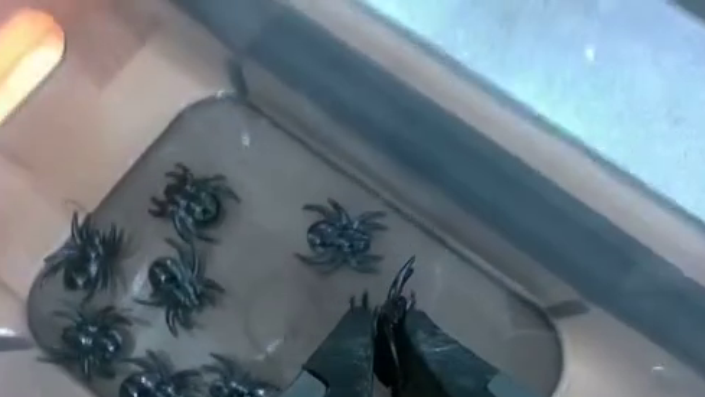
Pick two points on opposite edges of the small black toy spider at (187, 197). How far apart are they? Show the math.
Actual span ≈ 2.5 cm
Edge pixels: (167, 185), (220, 218)
Span in pixels = sqrt((220 - 167)^2 + (218 - 185)^2) = 62 px
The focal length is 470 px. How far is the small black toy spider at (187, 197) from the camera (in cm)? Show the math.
Depth = focal length * actual span / span in pixels = 470 * 2.5 / 62 = 19.0 cm
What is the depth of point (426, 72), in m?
0.167
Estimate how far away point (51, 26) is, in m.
0.196
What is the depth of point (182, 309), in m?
0.172
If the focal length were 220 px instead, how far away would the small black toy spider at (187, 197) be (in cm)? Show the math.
Depth = focal length * actual span / span in pixels = 220 * 2.5 / 62 = 8.9 cm
